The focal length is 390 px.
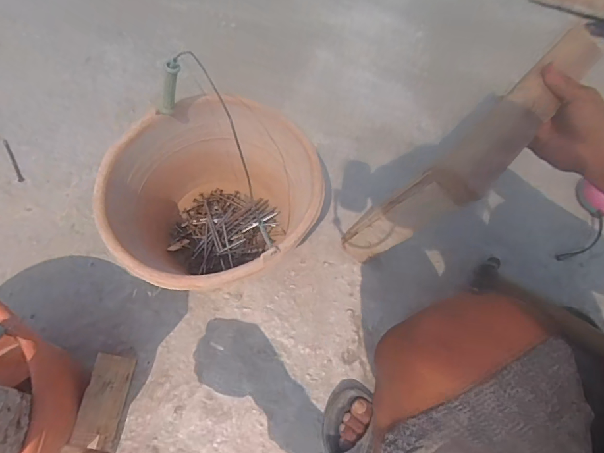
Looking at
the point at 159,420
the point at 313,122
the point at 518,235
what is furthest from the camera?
the point at 313,122

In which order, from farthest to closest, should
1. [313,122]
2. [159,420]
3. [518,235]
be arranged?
[313,122] > [518,235] > [159,420]

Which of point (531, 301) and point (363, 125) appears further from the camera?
point (363, 125)

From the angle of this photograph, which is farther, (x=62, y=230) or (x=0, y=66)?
(x=0, y=66)

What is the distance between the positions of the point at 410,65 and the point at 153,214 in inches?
25.45

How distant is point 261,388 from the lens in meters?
0.60

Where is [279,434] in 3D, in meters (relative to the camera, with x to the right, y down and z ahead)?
(-0.033, 0.310, 0.579)

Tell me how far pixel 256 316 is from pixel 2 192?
1.738ft

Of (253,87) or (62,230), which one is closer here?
(62,230)

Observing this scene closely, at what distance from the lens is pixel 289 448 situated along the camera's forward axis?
0.57 metres

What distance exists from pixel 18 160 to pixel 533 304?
3.214 ft

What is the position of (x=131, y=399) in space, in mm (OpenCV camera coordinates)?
(-252, 256, 581)

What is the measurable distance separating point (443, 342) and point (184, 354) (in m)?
0.50

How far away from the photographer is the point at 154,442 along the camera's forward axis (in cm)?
57.1

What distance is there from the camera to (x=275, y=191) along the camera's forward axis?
700mm

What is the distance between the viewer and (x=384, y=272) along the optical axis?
68.7 centimetres

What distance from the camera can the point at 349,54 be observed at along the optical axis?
91.1 cm

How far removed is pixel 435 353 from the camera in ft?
0.72

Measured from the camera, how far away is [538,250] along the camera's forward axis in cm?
71.3

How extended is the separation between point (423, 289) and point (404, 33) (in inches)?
25.88

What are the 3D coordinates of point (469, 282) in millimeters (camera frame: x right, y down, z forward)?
(292, 97, 670)

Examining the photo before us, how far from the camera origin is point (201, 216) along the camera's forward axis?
2.258 ft

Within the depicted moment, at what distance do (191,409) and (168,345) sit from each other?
0.341ft
